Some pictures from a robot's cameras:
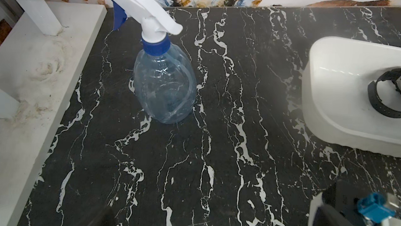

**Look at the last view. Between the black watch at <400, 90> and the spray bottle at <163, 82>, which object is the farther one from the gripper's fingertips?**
The black watch

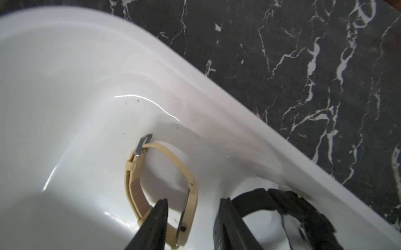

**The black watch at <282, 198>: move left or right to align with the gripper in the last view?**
Left

